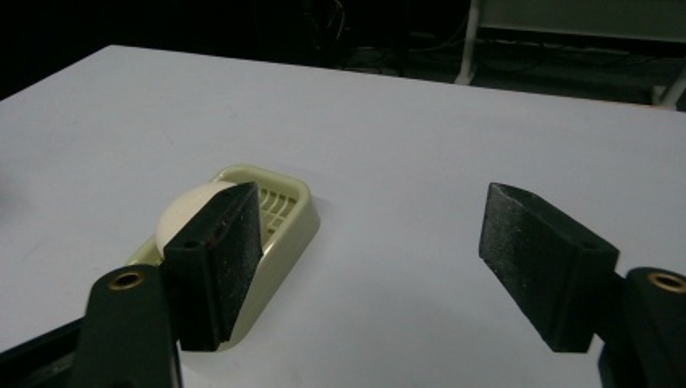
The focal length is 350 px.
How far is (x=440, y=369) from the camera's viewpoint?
0.621 feet

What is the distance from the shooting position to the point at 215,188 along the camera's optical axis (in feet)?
0.751

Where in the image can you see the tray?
(283, 210)

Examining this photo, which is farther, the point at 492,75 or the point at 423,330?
the point at 492,75

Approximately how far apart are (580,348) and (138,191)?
34.3 centimetres

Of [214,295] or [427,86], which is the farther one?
[427,86]

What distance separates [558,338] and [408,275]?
0.525 feet

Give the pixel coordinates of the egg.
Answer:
(190, 212)

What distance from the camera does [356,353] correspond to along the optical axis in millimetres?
200

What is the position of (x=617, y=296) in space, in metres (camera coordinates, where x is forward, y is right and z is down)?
(0.066, 0.052, 0.019)

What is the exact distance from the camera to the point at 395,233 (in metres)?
0.254

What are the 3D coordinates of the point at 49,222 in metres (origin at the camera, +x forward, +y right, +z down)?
(0.306, -0.257, 0.025)

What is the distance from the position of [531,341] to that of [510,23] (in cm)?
148.2

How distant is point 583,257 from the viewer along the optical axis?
66 millimetres

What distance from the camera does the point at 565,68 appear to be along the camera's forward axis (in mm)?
1523

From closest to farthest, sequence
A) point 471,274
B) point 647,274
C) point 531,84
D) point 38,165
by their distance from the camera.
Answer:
point 647,274 → point 471,274 → point 38,165 → point 531,84

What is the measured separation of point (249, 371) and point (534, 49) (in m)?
1.921

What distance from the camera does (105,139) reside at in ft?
1.267

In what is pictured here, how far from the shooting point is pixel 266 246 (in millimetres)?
217
